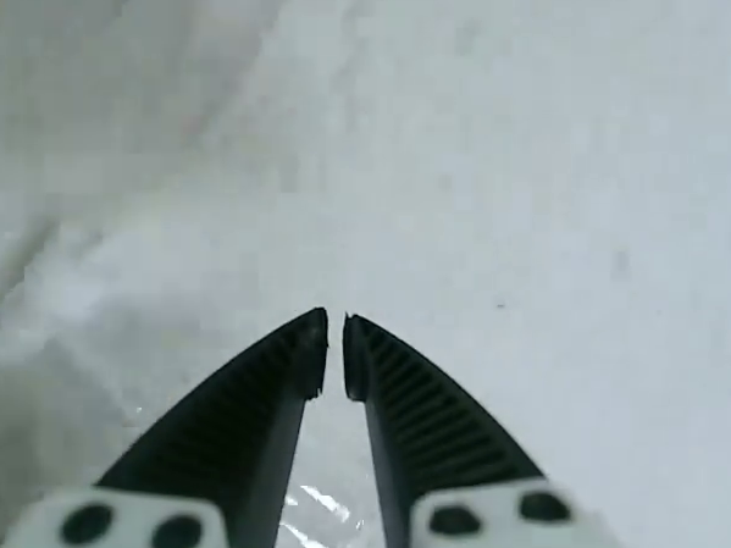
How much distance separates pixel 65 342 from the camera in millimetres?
176

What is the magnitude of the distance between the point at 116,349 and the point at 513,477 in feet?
0.46

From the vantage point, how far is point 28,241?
16.7cm

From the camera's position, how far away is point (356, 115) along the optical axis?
0.552 feet

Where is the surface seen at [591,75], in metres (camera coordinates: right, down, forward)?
(0.071, -0.062, 0.172)

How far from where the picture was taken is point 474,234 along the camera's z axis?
18.1 cm

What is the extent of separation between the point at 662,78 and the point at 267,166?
0.13 metres

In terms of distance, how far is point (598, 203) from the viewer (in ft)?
0.60

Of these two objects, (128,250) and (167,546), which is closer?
(167,546)

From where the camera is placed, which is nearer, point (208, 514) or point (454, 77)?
point (208, 514)

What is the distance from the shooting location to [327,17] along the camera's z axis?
6.34 inches

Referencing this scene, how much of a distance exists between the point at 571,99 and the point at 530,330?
77mm

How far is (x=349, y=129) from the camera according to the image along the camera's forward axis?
16.9cm

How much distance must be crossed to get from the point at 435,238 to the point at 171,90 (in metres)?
0.09

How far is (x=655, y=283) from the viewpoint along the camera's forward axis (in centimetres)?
19.3

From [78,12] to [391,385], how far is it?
134 mm

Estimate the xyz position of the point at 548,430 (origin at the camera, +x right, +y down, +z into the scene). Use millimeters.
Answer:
(67, 57, 202)

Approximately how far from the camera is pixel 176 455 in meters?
0.09

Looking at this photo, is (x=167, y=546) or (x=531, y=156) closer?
(x=167, y=546)

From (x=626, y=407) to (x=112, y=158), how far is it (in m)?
0.20

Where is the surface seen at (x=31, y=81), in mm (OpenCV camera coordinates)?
(-95, -55, 156)
